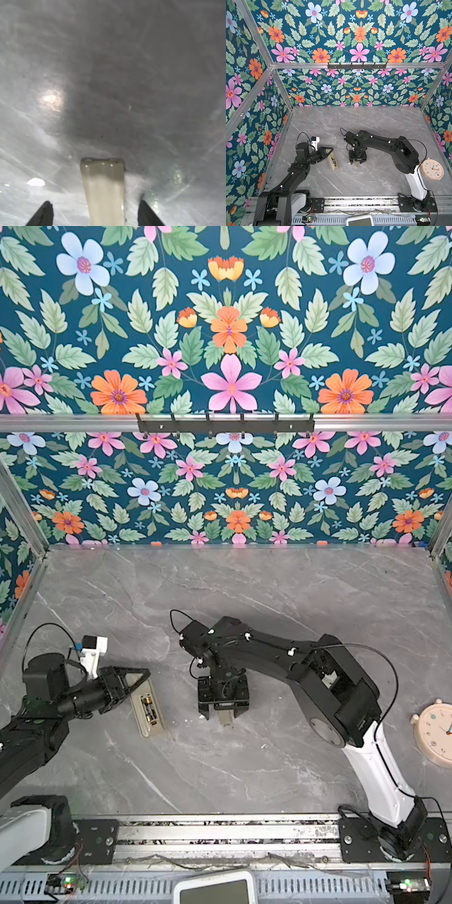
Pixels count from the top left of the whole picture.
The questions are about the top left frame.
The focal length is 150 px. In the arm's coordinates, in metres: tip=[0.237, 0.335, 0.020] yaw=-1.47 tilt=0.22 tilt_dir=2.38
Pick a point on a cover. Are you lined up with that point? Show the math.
Cover: pixel (104, 193)
Where the gripper would land: (92, 207)
Gap right in the picture ≈ 0.007 m
Gap up in the picture ≈ 0.013 m
Picture right, in the arm's axes = (cos(yaw), sin(yaw)) = (cos(-1.47), sin(-1.47)) = (0.101, -0.995)
Picture up, in the arm's axes = (-sin(yaw), cos(yaw)) = (0.995, 0.101)
Move = gap right × picture right + gap up × picture up = 0.007 × (0.101, -0.995) + 0.013 × (0.995, 0.101) = (0.014, -0.006) m
Target = tip + move = (0.237, 0.335) + (0.014, -0.006) = (0.251, 0.329) m
Length of the move = √(0.014² + (-0.006)²) = 0.015 m
Lined up (within 0.02 m)? 0.015 < 0.02, so yes
